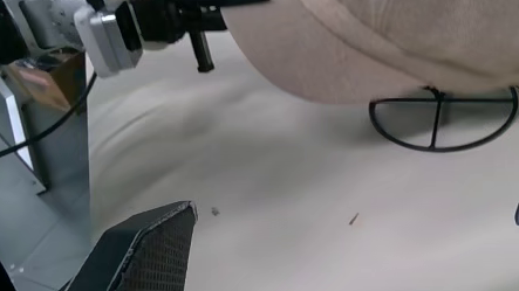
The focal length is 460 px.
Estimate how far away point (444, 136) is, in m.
0.364
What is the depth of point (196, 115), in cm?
45.3
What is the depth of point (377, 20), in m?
0.284
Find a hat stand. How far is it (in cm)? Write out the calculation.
Pixel: (512, 102)
Endpoints: (370, 121), (513, 119)
Size in the image = sqrt((513 - 370)**2 + (121 - 119)**2) = 143 px
Real size ~ 11.0 cm
Distance = focal length * real size / size in the image = 460 * 11.0 / 143 = 35.4 cm
